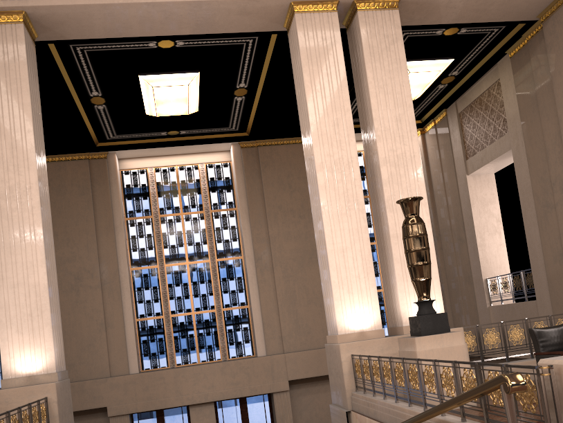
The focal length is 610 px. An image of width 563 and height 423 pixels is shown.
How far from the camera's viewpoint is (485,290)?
47.8ft

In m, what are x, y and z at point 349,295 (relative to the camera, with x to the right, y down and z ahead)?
(1.04, 1.27, 9.17)

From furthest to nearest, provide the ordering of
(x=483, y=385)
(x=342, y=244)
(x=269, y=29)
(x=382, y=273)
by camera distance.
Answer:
1. (x=269, y=29)
2. (x=382, y=273)
3. (x=342, y=244)
4. (x=483, y=385)

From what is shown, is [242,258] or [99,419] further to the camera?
[242,258]

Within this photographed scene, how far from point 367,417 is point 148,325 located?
9.25 meters

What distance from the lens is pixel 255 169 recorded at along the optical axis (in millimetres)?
16403

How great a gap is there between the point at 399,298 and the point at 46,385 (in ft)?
17.1

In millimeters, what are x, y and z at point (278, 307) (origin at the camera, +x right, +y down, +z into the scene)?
(-83, 2479, 15680)

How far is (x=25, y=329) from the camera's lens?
27.5 feet

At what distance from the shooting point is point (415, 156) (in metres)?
9.80

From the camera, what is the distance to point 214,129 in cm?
1567

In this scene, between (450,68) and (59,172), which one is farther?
(59,172)

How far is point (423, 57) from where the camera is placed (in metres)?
13.1

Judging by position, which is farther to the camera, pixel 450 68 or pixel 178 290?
pixel 178 290

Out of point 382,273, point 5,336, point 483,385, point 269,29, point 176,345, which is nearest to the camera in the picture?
point 483,385

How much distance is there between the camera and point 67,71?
11679mm

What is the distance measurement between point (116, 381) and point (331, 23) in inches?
376

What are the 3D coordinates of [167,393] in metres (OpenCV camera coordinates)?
(-2.79, 4.41, 14.49)

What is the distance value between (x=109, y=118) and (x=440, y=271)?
9372 millimetres

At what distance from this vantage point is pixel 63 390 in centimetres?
844

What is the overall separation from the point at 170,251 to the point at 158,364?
9.76ft

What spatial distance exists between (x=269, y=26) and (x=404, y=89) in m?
2.54

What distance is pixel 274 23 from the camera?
10.6 metres
